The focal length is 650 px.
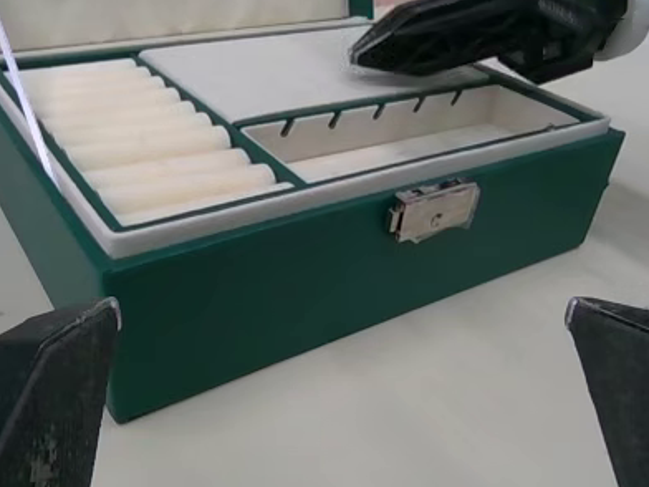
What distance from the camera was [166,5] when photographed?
339 millimetres

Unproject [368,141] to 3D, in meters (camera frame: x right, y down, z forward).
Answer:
(0.018, -0.043, 0.281)

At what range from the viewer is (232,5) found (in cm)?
36.0

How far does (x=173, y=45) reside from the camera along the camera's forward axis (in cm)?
32.7

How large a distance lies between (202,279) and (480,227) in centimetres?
11.7

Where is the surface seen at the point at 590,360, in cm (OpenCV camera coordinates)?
(3.8, 1.7, 9.5)

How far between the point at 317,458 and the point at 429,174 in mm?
100

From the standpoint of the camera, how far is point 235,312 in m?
0.195

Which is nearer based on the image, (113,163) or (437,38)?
(113,163)

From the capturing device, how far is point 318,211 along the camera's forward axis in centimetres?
19.8

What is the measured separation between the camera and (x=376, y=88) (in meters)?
0.286

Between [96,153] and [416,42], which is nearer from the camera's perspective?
[96,153]

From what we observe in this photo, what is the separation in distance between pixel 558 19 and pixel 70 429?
0.845ft

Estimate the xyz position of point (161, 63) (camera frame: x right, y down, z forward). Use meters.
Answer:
(-0.073, -0.081, 0.291)

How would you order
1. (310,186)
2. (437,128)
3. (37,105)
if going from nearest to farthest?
(310,186), (37,105), (437,128)

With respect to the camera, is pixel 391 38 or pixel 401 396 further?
pixel 391 38

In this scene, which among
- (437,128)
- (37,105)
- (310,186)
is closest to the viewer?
(310,186)

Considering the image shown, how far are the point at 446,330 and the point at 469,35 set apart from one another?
0.415 ft

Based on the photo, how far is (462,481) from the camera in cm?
18.6

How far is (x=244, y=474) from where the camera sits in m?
0.179

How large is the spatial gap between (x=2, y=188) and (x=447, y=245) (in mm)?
180

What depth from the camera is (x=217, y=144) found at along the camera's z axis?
23.1cm
